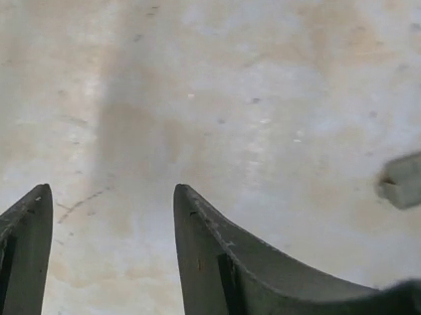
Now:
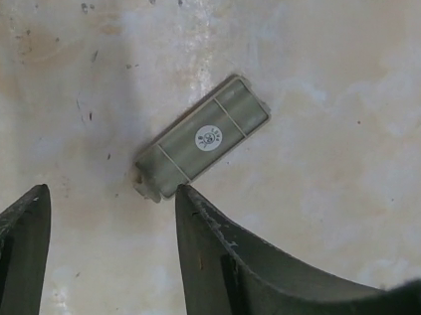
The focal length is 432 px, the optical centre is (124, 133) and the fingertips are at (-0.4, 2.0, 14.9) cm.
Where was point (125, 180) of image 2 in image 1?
[371, 180]
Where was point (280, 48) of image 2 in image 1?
out of view
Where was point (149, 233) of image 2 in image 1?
[372, 233]
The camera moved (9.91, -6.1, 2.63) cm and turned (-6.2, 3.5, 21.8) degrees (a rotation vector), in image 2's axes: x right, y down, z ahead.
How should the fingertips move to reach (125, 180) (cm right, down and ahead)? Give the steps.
In image 1: (371, 180)
Lens distortion: small
Without the rotation = (371, 180) rotated by (6.2, -3.5, -21.8) degrees = (330, 46)
Disparity in x = 330 - 125 = 205 px
Pixels from centre = 330 - 124 = 206 px
Depth = (focal length · move right - pixels from centre · move ahead) / disparity = (432 · 9.91 - 206 · 2.63) / 205 = (4281.12 - 541.78) / 205 = 3739.34 / 205 = 18.2 cm
Right of the camera = (x - centre x) · depth / focal length = (125 - 124) · 18.2 / 432 = 0.0 cm
Down from the camera = (y - centre y) · depth / focal length = (180 - 133) · 18.2 / 432 = 2.0 cm
From the fingertips = (right, down, depth) - fingertips = (0.0, 2.0, 18.2) - (-0.4, 2.0, 14.9) = (0.4, 0.0, 3.3) cm
Between the fingers? no
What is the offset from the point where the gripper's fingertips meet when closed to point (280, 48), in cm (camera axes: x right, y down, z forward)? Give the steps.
In image 1: out of view, so can't triangulate
Estimated depth ≈ 16.7 cm
Right of the camera = (x - centre x) · depth / focal length = (280 - 124) · 16.7 / 432 = 6.0 cm
Down from the camera = (y - centre y) · depth / focal length = (48 - 133) · 16.7 / 432 = -3.3 cm
From the fingertips = (right, down, depth) - fingertips = (6.0, -3.3, 16.7) - (-0.4, 2.0, 14.9) = (6.4, -5.3, 1.8) cm
Between the fingers? no
